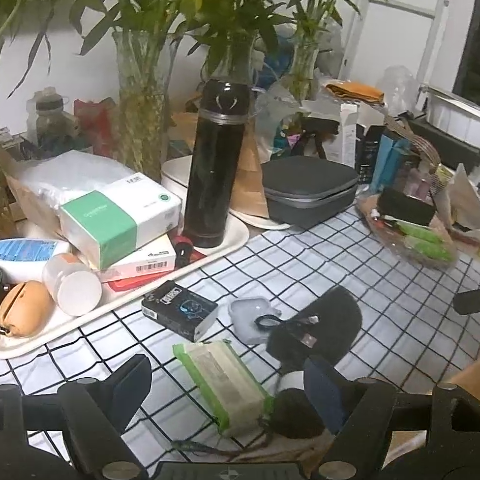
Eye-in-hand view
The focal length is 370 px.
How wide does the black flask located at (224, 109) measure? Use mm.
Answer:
61 mm
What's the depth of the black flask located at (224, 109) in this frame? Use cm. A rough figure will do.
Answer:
42 cm
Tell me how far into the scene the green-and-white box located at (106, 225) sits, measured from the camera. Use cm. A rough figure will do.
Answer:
40 cm
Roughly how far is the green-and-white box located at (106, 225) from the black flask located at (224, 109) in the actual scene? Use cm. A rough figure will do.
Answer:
20 cm
